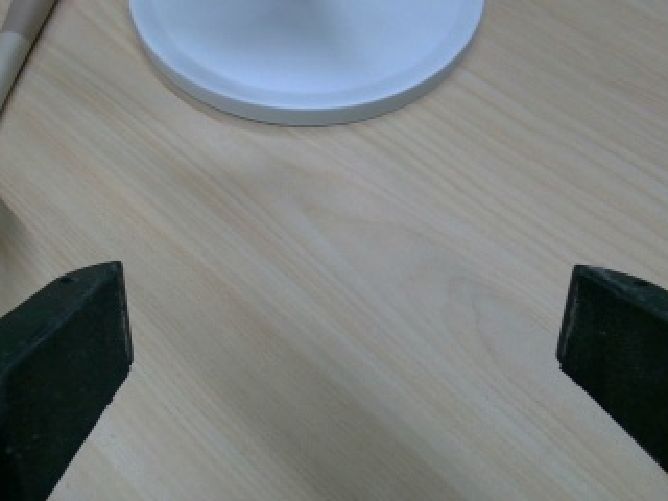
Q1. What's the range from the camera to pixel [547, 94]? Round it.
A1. 0.25 meters

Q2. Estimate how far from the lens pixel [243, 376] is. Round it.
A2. 0.18 meters

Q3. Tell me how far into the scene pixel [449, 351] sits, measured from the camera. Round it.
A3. 0.19 meters

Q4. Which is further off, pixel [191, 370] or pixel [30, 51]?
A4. pixel [30, 51]

